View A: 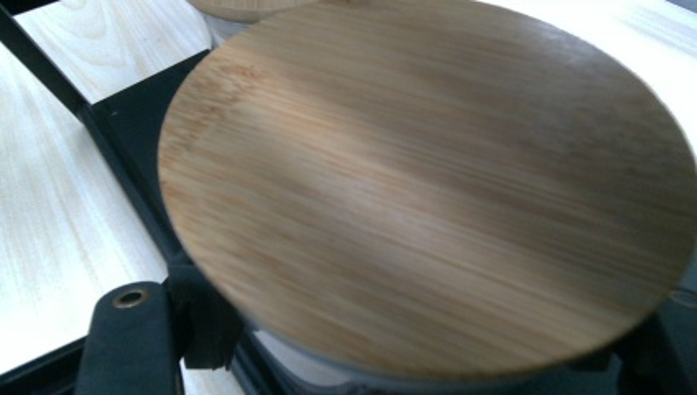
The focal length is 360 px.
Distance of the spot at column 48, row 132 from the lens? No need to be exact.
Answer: 210 mm
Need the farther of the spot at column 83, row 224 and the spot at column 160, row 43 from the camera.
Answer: the spot at column 160, row 43
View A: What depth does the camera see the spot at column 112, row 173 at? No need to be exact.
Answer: 193 mm
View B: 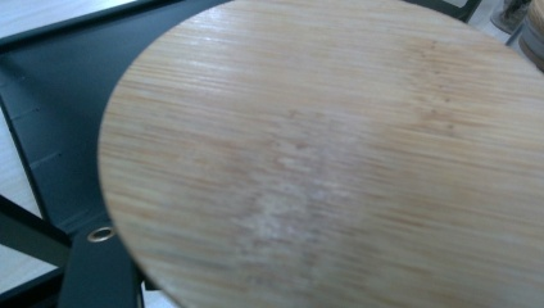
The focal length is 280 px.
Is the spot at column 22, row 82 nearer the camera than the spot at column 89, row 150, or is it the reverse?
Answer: the spot at column 89, row 150
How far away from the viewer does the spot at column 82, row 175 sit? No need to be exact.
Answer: 159 mm
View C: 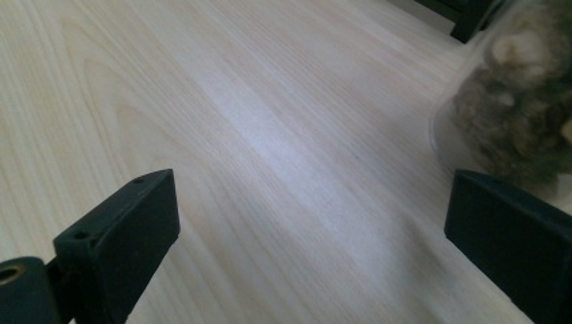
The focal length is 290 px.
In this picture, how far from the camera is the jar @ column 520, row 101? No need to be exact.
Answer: 88 mm
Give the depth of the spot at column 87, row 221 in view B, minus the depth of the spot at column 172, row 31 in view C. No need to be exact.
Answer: -28 mm
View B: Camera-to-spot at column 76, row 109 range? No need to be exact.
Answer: 186 mm
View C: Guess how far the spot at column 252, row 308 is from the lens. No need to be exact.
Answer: 103 mm
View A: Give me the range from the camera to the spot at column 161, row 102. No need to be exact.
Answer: 206 mm
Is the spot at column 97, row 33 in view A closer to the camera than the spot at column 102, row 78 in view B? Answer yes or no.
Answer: no
